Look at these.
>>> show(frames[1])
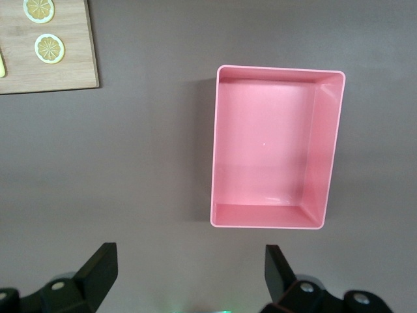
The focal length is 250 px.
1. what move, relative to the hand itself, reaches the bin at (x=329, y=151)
It's 25.2 centimetres right, 3.3 centimetres up and 34.3 centimetres forward.
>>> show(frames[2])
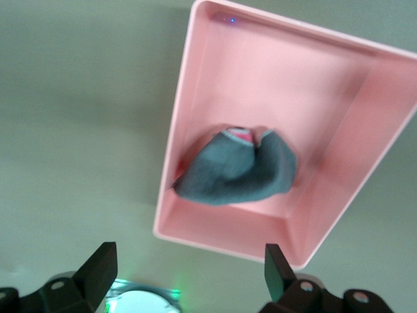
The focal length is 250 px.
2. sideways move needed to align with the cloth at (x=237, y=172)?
Maybe 5.5 centimetres right.
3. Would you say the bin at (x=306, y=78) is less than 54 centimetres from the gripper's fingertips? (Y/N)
Y
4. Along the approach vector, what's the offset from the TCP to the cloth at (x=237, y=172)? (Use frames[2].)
That'd be 22.1 centimetres.
